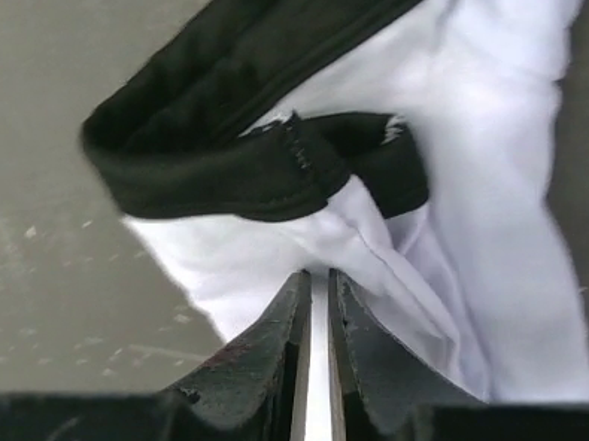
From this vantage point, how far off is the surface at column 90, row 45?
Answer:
16.5 centimetres
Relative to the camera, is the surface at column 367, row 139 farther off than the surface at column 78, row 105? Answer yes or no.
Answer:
no
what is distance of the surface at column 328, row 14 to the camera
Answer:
12.5 centimetres
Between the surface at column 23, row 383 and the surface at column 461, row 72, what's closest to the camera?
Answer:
the surface at column 461, row 72
